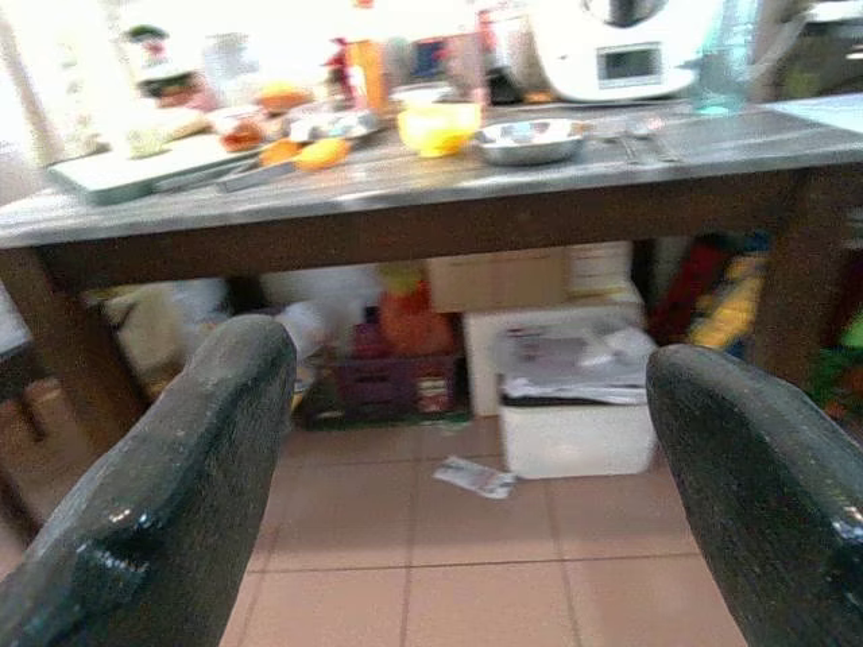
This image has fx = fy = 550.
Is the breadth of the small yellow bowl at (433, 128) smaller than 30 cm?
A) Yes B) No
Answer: A
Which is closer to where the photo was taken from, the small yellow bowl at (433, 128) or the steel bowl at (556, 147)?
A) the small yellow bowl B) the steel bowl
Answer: B
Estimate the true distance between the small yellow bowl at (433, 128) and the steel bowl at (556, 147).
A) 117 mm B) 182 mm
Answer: B
